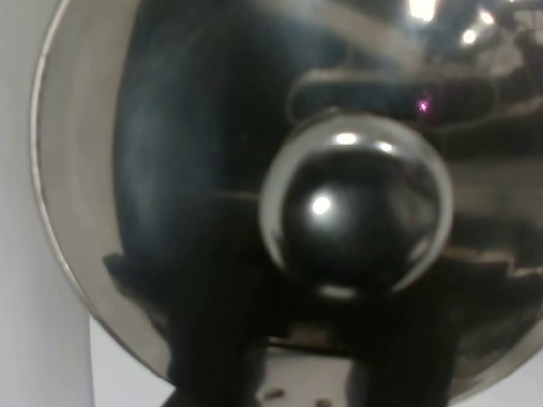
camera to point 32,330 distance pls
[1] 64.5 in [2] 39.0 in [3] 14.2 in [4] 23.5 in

[3]

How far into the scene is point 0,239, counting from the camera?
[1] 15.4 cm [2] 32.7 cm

[2]

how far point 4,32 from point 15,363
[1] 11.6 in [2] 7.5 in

[2]

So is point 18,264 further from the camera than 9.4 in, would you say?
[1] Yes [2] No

[1]

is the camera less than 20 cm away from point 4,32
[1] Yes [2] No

[2]

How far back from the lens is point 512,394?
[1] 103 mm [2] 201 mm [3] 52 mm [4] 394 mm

[2]

